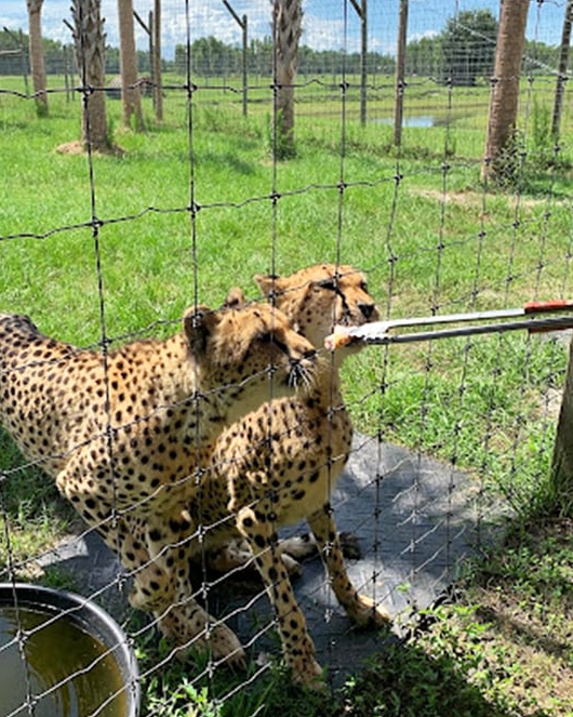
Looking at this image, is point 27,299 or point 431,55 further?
point 431,55

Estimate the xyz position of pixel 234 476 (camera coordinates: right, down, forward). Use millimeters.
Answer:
(-156, 350, 2495)

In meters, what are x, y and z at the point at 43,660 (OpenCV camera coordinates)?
(-0.67, 0.84, 2.32)

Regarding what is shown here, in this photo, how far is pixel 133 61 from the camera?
47.8 ft

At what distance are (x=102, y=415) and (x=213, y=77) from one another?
53.3 feet

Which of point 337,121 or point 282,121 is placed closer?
point 282,121

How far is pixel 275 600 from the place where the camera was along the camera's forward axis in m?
2.42

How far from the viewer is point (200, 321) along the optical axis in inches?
87.0

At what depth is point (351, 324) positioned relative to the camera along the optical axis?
252 cm

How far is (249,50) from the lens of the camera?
653 inches

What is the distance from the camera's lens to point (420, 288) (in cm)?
572

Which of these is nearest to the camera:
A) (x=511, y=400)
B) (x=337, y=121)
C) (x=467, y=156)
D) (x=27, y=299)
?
(x=511, y=400)

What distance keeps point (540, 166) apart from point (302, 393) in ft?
29.4

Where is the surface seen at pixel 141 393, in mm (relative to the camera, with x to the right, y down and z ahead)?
(-418, 99, 2408)

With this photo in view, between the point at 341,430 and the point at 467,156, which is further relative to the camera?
the point at 467,156

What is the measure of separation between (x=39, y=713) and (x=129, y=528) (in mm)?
555

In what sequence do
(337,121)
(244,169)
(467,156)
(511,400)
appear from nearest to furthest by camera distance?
(511,400)
(244,169)
(467,156)
(337,121)

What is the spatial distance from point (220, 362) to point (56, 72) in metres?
26.6

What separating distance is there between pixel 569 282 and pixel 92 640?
15.8 ft

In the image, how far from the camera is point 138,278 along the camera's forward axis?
5.79 m

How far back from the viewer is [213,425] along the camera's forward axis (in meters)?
2.35

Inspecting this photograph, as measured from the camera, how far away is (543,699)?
2.45m

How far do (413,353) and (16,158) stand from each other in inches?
326
